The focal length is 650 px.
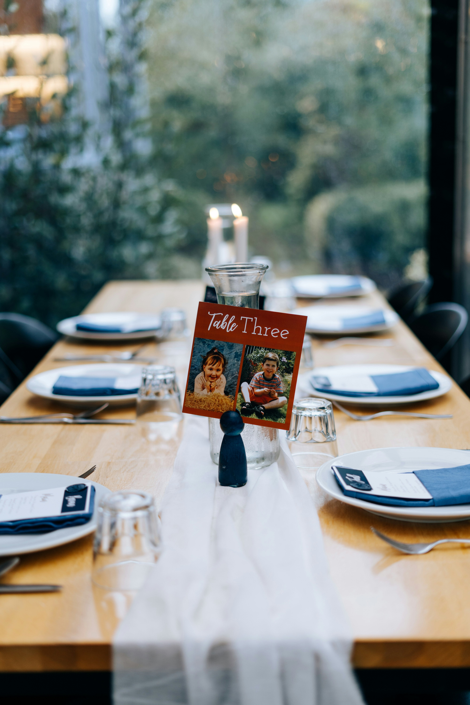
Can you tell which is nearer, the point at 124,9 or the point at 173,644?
the point at 173,644

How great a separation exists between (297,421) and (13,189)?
332 centimetres

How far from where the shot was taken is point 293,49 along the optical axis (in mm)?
4078

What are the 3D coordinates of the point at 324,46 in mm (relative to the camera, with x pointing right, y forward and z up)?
(562, 4031, 1913)

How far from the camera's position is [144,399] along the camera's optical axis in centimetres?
128

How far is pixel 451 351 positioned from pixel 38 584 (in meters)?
2.84

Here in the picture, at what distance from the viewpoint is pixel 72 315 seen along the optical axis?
415 centimetres

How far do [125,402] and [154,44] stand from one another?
3440mm

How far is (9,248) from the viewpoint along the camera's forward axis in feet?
13.0

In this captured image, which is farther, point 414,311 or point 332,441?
point 414,311

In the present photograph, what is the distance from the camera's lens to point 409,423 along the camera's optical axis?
1291 millimetres

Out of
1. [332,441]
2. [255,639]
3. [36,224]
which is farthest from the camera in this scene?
[36,224]

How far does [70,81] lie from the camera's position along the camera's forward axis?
13.0 ft

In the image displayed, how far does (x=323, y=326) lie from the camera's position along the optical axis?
6.68ft

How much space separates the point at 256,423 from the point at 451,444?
412 mm

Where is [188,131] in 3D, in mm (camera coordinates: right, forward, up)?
(-314, 4320, 1480)

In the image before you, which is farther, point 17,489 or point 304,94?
point 304,94

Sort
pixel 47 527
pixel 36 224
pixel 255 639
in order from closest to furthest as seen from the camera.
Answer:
1. pixel 255 639
2. pixel 47 527
3. pixel 36 224

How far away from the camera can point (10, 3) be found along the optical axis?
359 cm

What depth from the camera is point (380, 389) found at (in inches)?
55.8

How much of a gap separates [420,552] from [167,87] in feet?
13.2

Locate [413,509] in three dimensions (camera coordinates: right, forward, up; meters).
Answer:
(0.24, 0.87, -0.21)

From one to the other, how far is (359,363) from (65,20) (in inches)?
127
